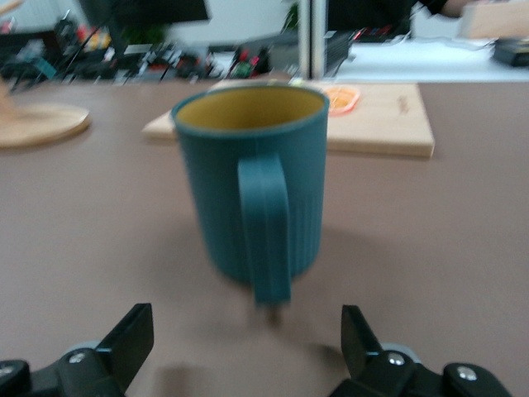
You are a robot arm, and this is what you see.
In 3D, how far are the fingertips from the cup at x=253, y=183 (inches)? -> approx 3.1 in
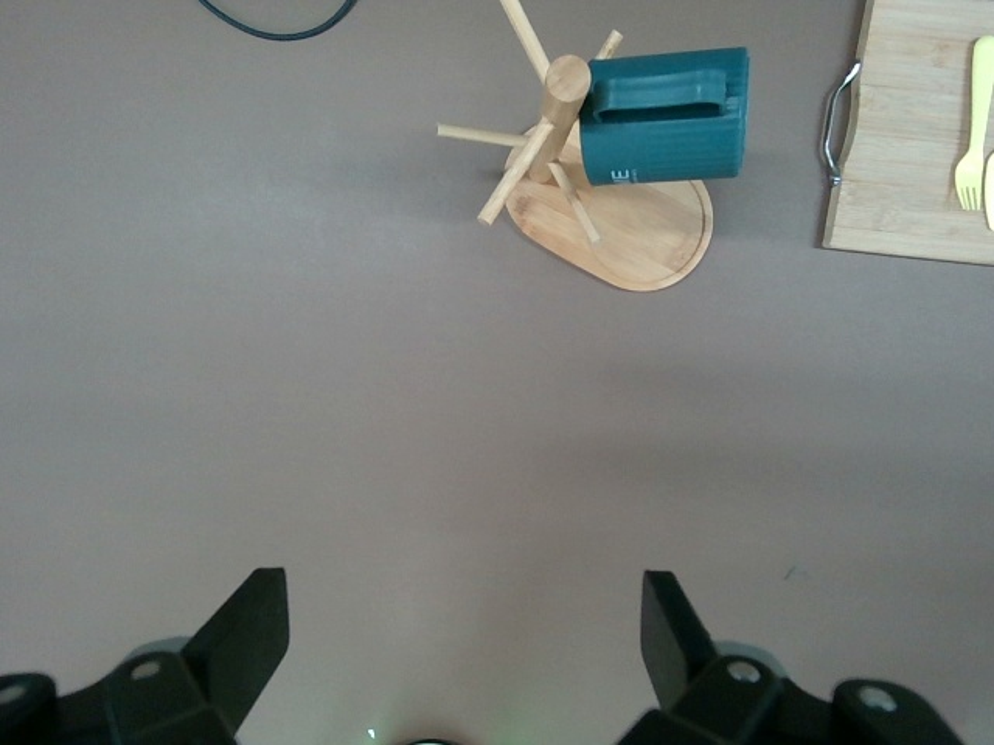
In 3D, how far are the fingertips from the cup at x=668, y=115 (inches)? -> approx 12.0 in
